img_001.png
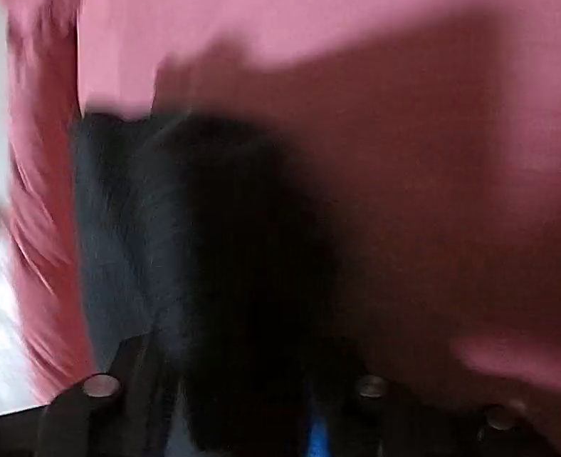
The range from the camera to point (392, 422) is 7.5 cm.
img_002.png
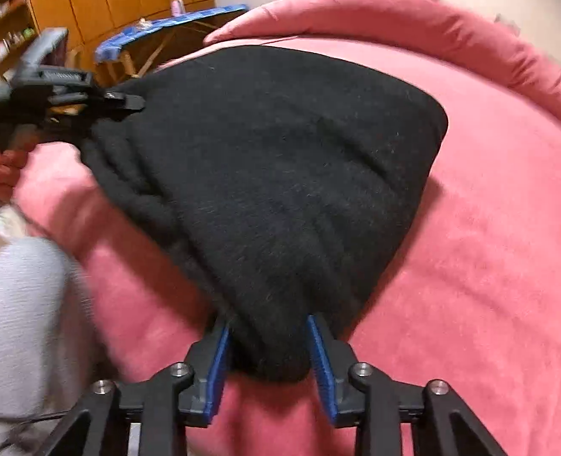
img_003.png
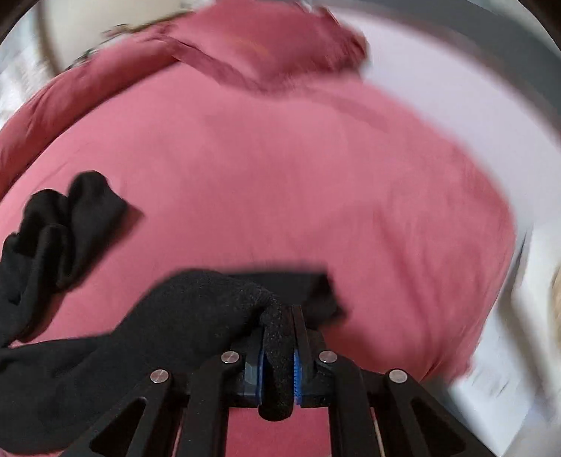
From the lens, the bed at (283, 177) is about 30.7 cm away.
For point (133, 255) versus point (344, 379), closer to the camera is point (344, 379).
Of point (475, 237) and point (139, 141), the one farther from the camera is point (139, 141).
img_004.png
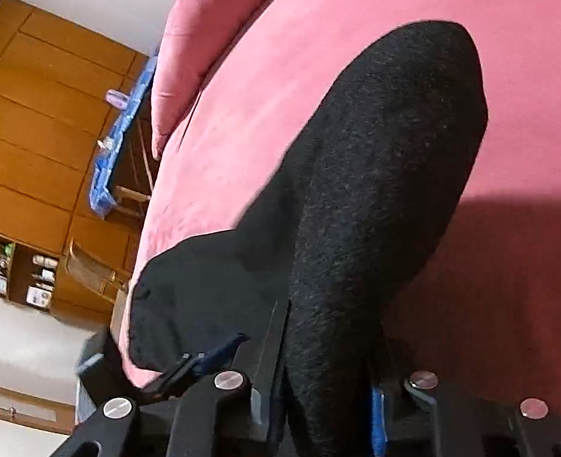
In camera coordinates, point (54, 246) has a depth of 275.1 cm.
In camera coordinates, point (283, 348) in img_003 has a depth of 8.5 cm.
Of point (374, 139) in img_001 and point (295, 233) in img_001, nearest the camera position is point (374, 139) in img_001.
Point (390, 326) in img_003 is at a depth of 20.2 cm.
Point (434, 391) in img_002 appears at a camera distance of 5.9 cm.
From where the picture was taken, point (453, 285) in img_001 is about 9.7 cm away.
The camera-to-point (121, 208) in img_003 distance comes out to 26.1 cm.
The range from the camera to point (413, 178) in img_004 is 7.8 cm.
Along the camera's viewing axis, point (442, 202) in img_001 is 9.7 cm out.
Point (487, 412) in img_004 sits 6.4 cm from the camera.
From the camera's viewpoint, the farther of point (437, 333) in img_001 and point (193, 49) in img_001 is point (193, 49) in img_001.
